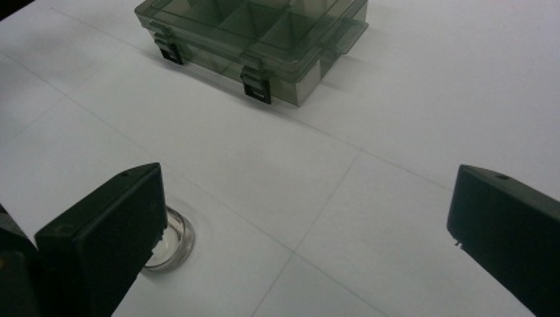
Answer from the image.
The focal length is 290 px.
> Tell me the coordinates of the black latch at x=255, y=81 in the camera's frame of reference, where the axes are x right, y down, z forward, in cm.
(-1.9, -6.4, 23.6)
